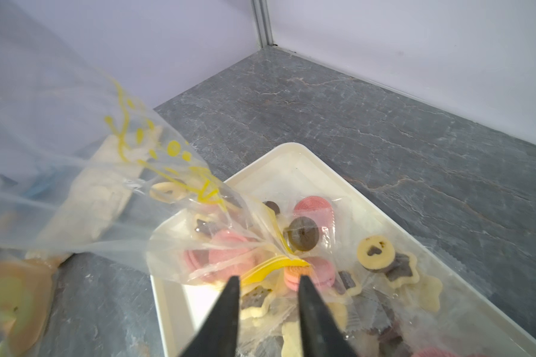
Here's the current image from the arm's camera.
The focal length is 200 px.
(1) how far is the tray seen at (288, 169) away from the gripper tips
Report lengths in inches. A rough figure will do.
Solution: The Euclidean distance from the gripper fingertips to the tray seen at (288, 169) is 8 in.
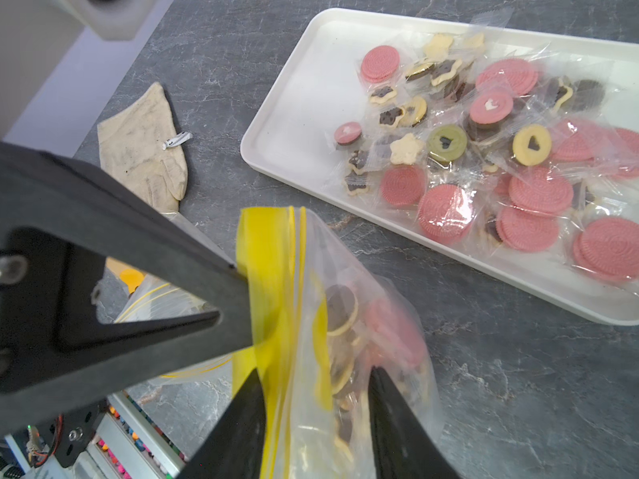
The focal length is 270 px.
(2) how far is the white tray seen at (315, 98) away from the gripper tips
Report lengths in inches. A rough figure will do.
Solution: The Euclidean distance from the gripper fingertips to the white tray seen at (315, 98) is 13 in.
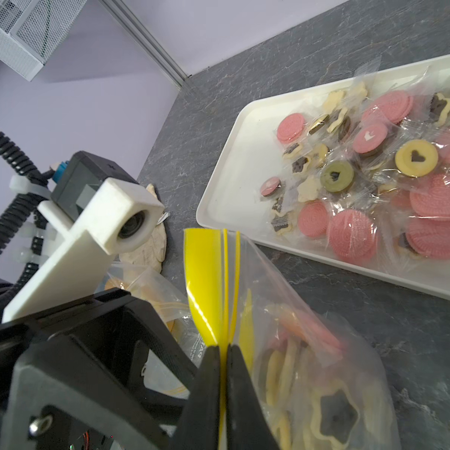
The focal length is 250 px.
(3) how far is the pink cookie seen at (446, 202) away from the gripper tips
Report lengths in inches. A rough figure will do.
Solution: The Euclidean distance from the gripper fingertips to the pink cookie seen at (446, 202) is 9 in.
